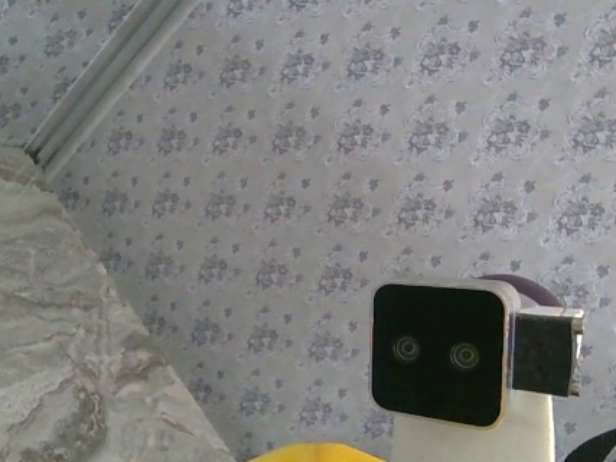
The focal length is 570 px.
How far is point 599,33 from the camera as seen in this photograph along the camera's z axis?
1.954 ft

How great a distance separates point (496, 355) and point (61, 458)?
496 mm

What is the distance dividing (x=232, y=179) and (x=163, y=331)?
0.23 metres

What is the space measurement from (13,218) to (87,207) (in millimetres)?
130

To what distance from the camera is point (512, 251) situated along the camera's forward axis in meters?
0.63

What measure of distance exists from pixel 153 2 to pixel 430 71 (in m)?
0.36

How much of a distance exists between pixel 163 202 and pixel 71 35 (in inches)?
9.14

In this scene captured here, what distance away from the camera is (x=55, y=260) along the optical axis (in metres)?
0.69

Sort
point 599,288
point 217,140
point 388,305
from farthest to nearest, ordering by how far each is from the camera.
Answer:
point 217,140 > point 599,288 > point 388,305

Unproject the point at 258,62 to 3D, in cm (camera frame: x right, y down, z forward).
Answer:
(-6.1, -20.7, 71.0)

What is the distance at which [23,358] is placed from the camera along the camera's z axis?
1.819ft

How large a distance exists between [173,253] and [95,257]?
106 mm

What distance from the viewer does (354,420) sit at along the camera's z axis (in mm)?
685

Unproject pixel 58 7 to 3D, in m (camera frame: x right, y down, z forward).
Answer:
(-0.287, -0.256, 0.656)

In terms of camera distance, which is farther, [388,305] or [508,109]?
[508,109]

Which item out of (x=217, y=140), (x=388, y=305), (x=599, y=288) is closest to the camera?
(x=388, y=305)

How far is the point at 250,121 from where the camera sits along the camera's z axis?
28.19 inches

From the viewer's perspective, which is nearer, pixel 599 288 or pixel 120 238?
pixel 599 288

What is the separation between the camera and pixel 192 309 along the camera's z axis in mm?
750

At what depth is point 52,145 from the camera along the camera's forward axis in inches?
31.49

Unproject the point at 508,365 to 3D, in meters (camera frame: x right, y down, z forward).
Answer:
(0.052, 0.035, 0.146)

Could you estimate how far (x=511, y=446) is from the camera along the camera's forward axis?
15.4cm
